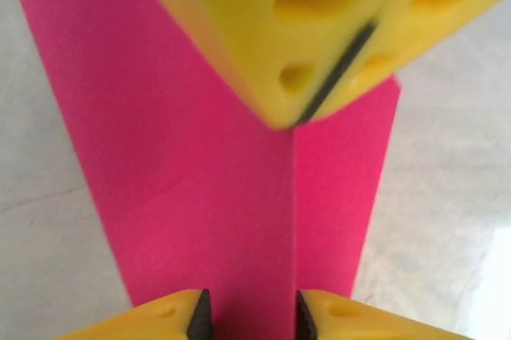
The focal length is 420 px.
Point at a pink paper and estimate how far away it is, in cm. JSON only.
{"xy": [213, 201], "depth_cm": 11.0}
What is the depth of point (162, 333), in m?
0.071
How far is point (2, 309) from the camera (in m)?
0.105
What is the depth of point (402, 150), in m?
0.118
